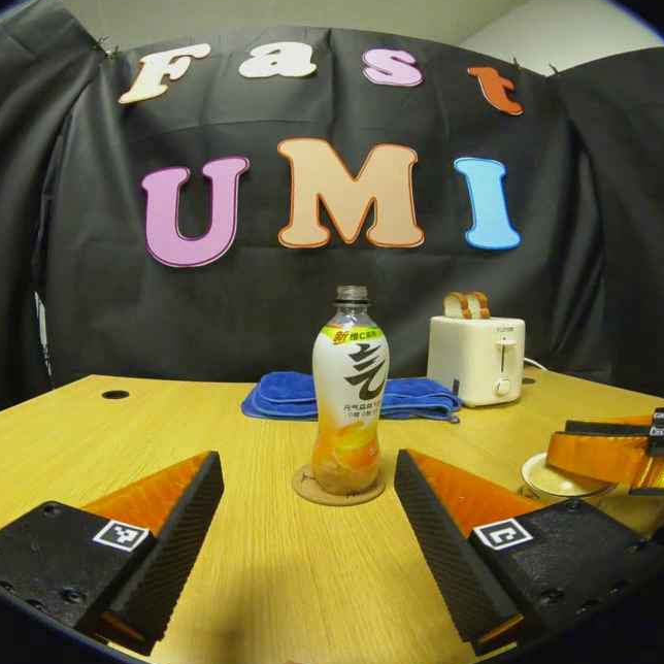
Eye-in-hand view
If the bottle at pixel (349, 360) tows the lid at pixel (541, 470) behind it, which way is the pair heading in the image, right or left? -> left
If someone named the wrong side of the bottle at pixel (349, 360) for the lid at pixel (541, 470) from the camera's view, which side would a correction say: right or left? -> right
